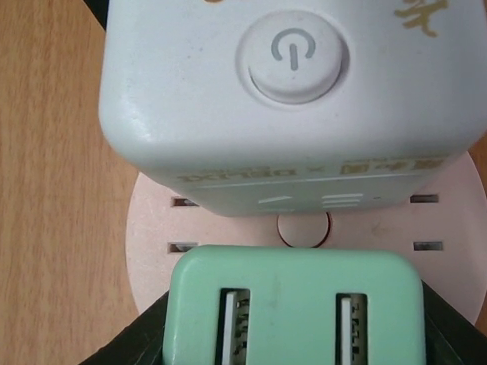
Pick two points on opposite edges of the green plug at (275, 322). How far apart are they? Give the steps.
Physical size ≈ 3.9 cm
Edge pixels: (166, 322), (423, 322)
Size in pixels = 423 − 166 = 257 px
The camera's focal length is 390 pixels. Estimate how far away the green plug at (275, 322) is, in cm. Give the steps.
Depth = focal length × physical size / size in pixels = 390 × 3.9 / 257 = 5.9 cm
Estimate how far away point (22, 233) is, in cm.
14.8
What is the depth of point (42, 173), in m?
0.155
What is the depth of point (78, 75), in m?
0.168
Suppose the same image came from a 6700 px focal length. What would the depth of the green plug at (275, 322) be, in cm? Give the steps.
Depth = focal length × physical size / size in pixels = 6700 × 3.9 / 257 = 101.7 cm
